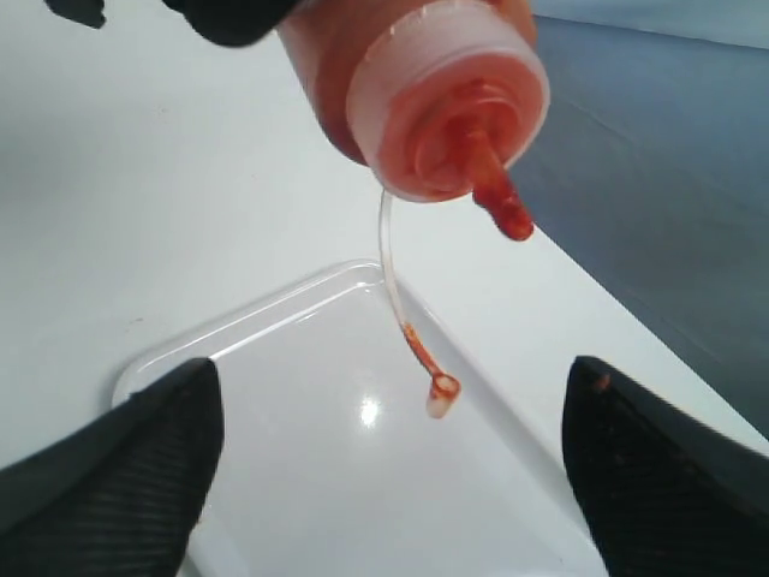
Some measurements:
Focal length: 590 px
(1) How far forward of the tool tip is the bottle located at <421, 95>, along the tool axis? [metres] Round it.
Solution: 0.03 m.
(2) Report the bottle located at <421, 95>'s offset above or below the gripper's aim line in the tool frame. [metres] Round it.
Solution: Up 0.06 m.
